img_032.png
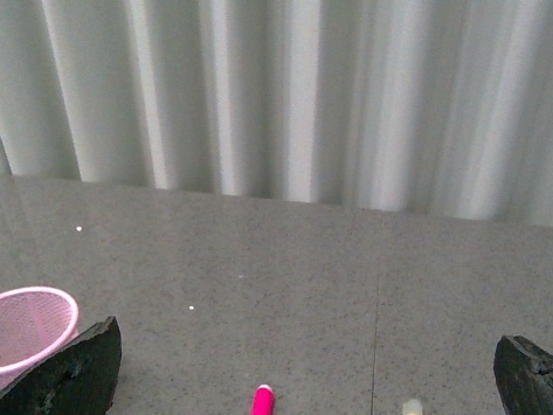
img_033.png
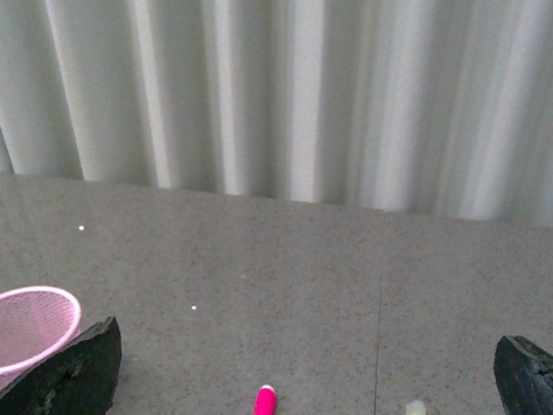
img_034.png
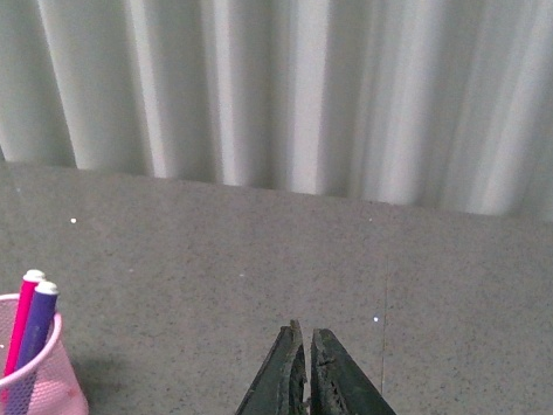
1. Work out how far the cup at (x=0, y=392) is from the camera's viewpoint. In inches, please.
Approximately 10.3 inches.
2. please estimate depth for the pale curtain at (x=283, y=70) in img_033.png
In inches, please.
Approximately 25.8 inches.
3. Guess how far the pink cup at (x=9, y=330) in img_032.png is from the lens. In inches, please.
Approximately 13.9 inches.
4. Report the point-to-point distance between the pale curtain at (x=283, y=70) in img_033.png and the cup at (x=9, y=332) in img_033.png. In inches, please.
Approximately 18.4 inches.
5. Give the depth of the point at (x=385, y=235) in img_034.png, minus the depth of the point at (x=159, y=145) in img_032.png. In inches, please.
-5.7 inches.
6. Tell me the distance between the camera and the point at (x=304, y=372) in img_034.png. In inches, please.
Approximately 3.3 inches.
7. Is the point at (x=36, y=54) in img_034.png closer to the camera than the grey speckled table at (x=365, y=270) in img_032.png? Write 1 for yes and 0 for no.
0
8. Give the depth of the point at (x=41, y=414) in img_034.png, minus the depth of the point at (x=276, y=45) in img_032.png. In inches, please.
-14.0 inches.
